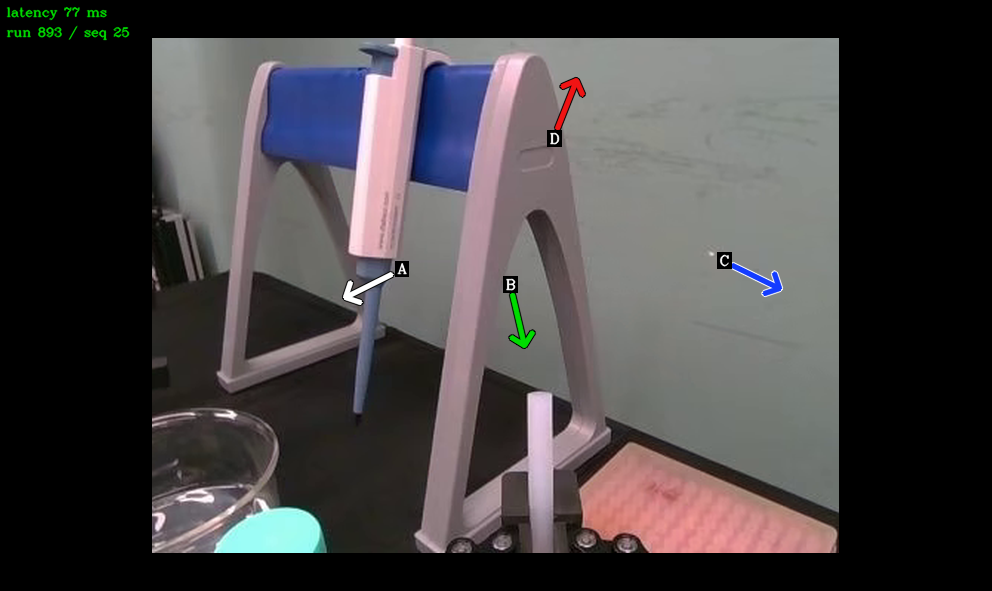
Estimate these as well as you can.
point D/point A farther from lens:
Point A.
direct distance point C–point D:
33.8 centimeters.
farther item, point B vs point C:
Point B.
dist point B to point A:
49.5 centimeters.
